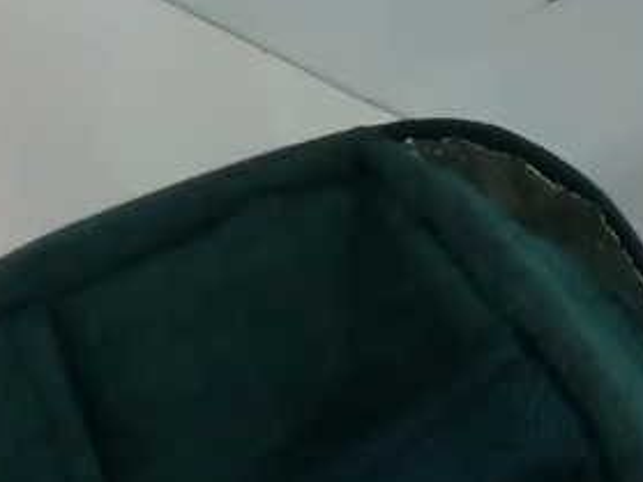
<question>What's the z-distance of the spot at pixel [452, 31] from the camera? I need it in meters.</question>
<answer>0.651 m</answer>
<question>Find the distance between the spot at pixel [63, 169] and the camera. I need it in meters.</question>
<answer>0.442 m</answer>
<question>How far is the spot at pixel [323, 54] from me, looking through this camera? I need it in meters.</question>
<answer>0.633 m</answer>
